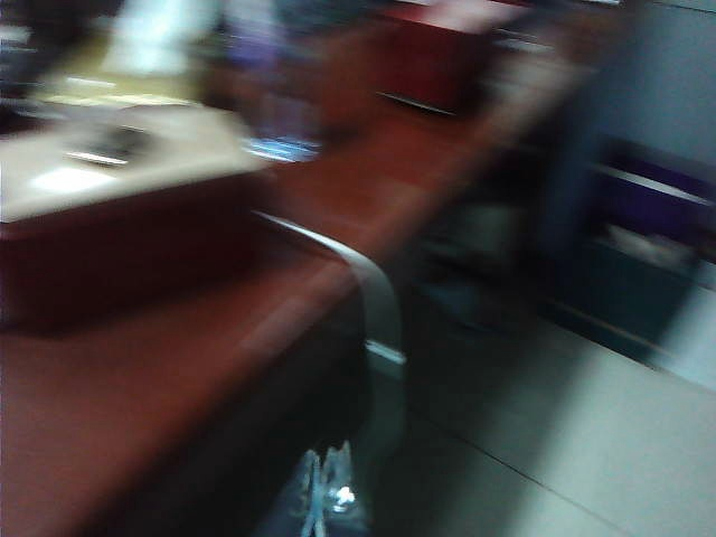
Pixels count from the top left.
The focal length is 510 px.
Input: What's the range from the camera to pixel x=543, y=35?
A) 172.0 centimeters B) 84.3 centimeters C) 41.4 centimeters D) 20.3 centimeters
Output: B
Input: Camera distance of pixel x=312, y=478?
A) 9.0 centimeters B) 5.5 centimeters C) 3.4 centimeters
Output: A
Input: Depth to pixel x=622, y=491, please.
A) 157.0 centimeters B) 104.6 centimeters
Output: B
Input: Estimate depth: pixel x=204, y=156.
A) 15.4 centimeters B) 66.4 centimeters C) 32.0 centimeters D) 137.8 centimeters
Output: C
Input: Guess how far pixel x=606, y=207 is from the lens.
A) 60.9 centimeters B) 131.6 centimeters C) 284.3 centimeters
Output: B
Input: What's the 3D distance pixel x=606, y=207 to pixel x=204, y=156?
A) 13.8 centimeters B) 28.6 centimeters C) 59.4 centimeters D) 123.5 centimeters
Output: D
